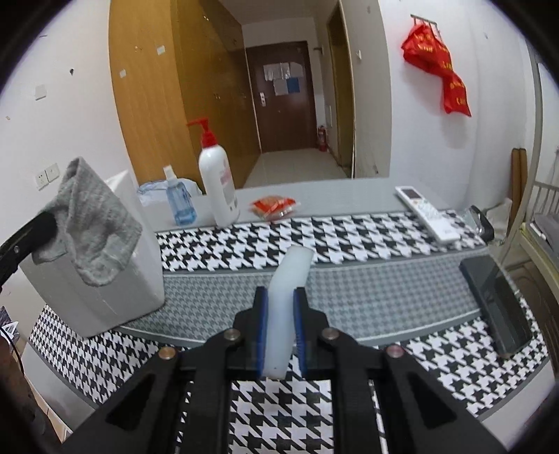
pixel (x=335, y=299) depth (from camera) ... 0.234 m
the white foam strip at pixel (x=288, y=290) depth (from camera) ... 0.129 m
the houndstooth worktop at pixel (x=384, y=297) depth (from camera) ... 0.222 m
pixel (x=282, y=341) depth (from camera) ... 0.110 m
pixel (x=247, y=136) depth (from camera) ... 2.728 m
